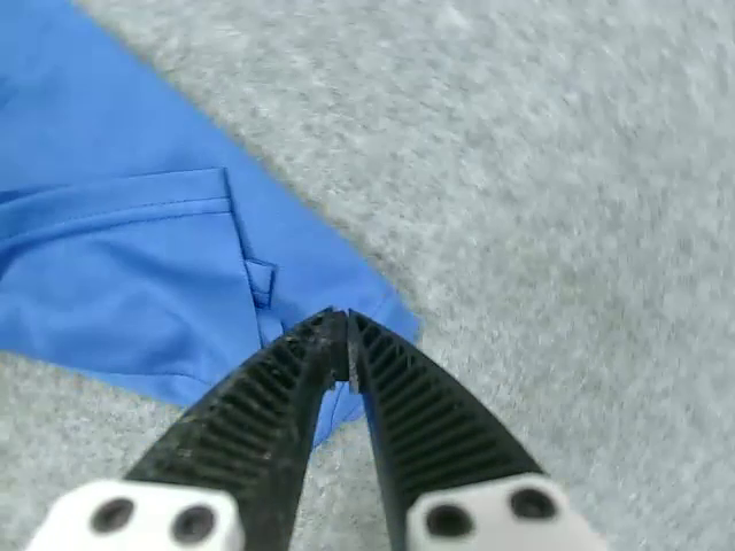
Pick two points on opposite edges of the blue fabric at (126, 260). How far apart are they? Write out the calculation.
Real size ≈ 12.6 cm
Endpoints: (42, 358), (231, 141)
Size in pixels = √((231 − 42)² + (358 − 141)²) = 288 px
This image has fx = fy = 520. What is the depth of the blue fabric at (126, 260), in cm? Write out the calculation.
Depth = focal length × real size ÷ size in pixels = 520 × 12.6 ÷ 288 = 22.8 cm
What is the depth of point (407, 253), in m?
0.255
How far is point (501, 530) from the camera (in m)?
0.071
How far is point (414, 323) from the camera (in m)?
0.253
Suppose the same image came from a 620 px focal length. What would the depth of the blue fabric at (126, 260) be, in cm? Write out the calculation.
Depth = focal length × real size ÷ size in pixels = 620 × 12.6 ÷ 288 = 27.1 cm
